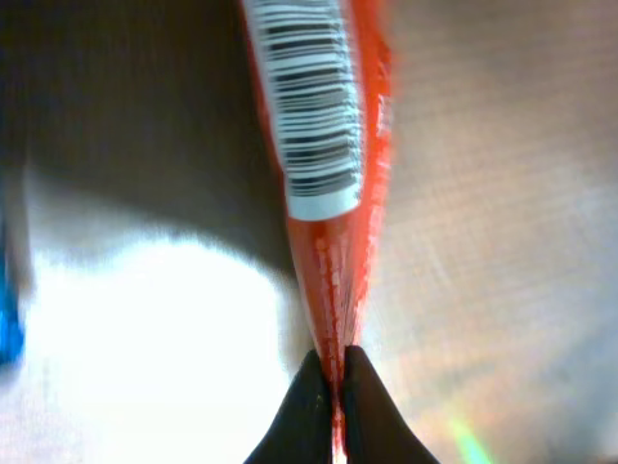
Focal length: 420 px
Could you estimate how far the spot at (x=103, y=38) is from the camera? That's 6.6 cm.
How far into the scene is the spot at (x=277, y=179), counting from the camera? Its depth is about 8.6 cm.
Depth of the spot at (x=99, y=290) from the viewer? I'd say 9.1 cm.
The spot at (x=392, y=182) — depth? Its depth is about 9.7 cm.
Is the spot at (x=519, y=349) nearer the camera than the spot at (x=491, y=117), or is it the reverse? It's the spot at (x=491, y=117).
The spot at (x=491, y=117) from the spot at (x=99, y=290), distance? Around 9.5 cm, point to point.
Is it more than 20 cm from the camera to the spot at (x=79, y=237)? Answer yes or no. no
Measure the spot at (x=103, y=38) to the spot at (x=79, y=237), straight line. Straight line: 3.8 cm.
